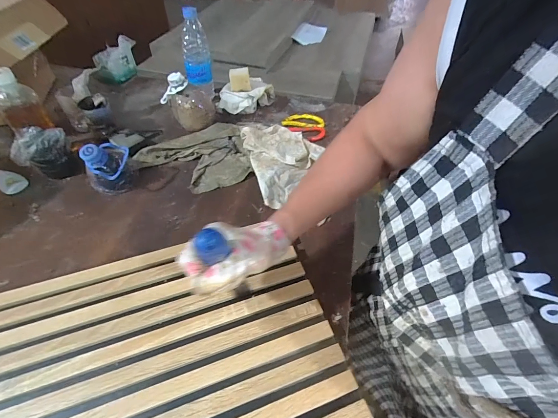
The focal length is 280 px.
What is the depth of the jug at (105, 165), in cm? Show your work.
Opposite edges: (79, 157), (129, 157)
Physical size ≈ 9.4 cm
Apparent size = 129 − 79 = 50 px
Distance from the camera = focal length × physical size / apparent size = 280 × 9.4 / 50 = 52.6 cm
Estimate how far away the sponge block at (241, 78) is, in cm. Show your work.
Opposite edges: (240, 67), (240, 92)
Physical size ≈ 6.0 cm
Apparent size = 92 − 67 = 25 px
Distance from the camera = focal length × physical size / apparent size = 280 × 6.0 / 25 = 67.2 cm
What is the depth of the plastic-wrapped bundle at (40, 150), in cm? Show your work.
Opposite edges: (10, 157), (77, 157)
Physical size ≈ 13.1 cm
Apparent size = 77 − 10 = 67 px
Distance from the camera = focal length × physical size / apparent size = 280 × 13.1 / 67 = 54.7 cm
